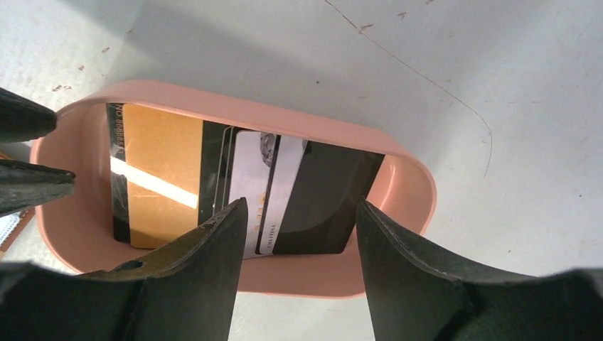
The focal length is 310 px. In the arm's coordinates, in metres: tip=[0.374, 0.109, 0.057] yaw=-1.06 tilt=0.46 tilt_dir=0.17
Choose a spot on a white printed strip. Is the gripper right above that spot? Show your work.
White printed strip: at (249, 168)
Where the gripper would land: (292, 177)
Error right in the picture ~ -0.024 m
Error up in the picture ~ 0.009 m
Picture right, in the arm's axes = (cos(yaw), sin(yaw)) = (cos(-1.06), sin(-1.06)) = (0.489, -0.872)
Picture up, in the arm's axes = (-sin(yaw), cos(yaw)) = (0.872, 0.489)
Move = error right * picture right + error up * picture up = -0.024 * (0.489, -0.872) + 0.009 * (0.872, 0.489) = (-0.004, 0.025) m
Goal = tip + move = (0.374, 0.109) + (-0.004, 0.025) = (0.370, 0.134) m
Length of the move = sqrt((-0.004)**2 + 0.025**2) = 0.025 m
Lined up (within 0.02 m)? 0.025 >= 0.02, so no
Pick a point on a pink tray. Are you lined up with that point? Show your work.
Pink tray: at (74, 218)
Where the gripper would land: (292, 177)
Error right in the picture ~ -0.111 m
Error up in the picture ~ -0.008 m
Picture right, in the arm's axes = (cos(yaw), sin(yaw)) = (cos(-1.06), sin(-1.06)) = (0.489, -0.872)
Picture up, in the arm's axes = (-sin(yaw), cos(yaw)) = (0.872, 0.489)
Move = error right * picture right + error up * picture up = -0.111 * (0.489, -0.872) + (-0.008) * (0.872, 0.489) = (-0.061, 0.093) m
Goal = tip + move = (0.374, 0.109) + (-0.061, 0.093) = (0.313, 0.202) m
Length of the move = sqrt((-0.061)**2 + 0.093**2) = 0.111 m
Lined up (within 0.02 m)? 0.111 >= 0.02, so no
